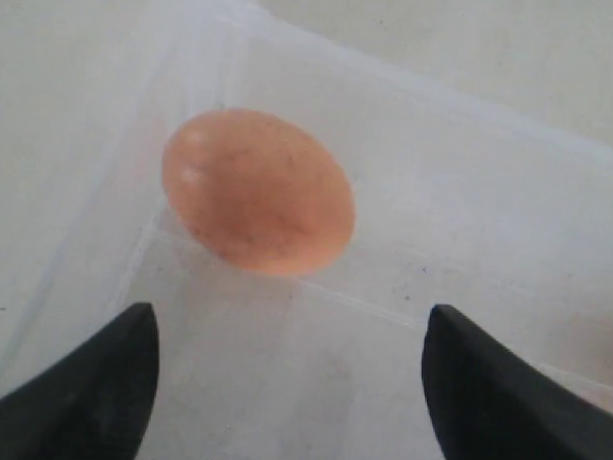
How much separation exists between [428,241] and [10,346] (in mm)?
142

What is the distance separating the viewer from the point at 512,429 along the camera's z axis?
0.081m

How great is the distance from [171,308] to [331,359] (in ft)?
0.180

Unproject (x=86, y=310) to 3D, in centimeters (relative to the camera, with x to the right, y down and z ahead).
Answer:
(-6.8, 2.5, 15.9)

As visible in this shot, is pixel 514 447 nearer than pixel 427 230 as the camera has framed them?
Yes

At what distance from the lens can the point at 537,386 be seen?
8.5 cm

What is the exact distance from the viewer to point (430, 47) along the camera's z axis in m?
0.221

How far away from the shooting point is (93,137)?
17.8 cm

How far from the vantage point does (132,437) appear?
10.4cm

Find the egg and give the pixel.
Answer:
(258,190)

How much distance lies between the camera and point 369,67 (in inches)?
8.34

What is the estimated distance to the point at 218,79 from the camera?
7.69 inches

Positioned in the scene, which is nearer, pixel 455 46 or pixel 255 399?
pixel 255 399

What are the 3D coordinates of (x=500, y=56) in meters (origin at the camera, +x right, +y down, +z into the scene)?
(0.087, -0.078, 0.227)

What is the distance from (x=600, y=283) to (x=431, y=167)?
0.077 meters

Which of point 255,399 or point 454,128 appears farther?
point 454,128

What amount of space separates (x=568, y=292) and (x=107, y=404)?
170mm

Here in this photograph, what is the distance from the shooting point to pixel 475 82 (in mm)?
220
